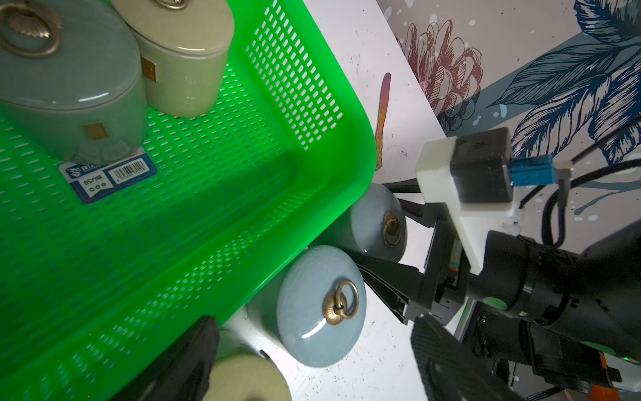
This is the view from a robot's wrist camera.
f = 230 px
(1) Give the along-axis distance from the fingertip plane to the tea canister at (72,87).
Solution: About 6.9 cm.
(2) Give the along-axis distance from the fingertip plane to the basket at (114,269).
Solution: About 7.0 cm.
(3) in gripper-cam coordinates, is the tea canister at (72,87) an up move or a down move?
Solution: Up.
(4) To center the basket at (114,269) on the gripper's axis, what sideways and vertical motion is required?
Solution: Left by 15.7 cm / down by 3.9 cm.
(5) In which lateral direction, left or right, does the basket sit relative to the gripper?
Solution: Left.
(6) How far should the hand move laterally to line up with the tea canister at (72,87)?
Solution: Left by 13.0 cm.
